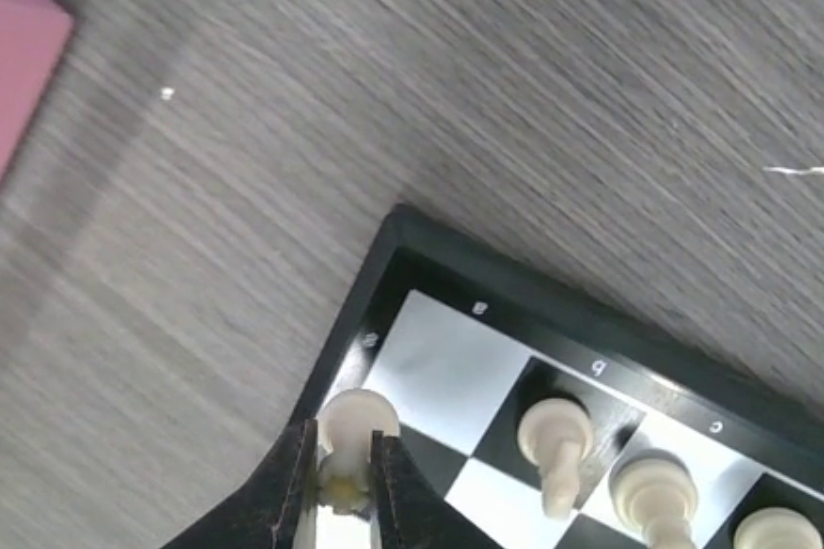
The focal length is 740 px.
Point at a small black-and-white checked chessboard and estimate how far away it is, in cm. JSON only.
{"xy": [448, 329], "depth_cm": 17.8}
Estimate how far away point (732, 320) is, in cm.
18.1
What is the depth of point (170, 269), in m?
0.202
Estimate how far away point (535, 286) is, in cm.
17.3
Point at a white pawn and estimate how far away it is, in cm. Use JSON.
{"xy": [651, 489], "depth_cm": 17.3}
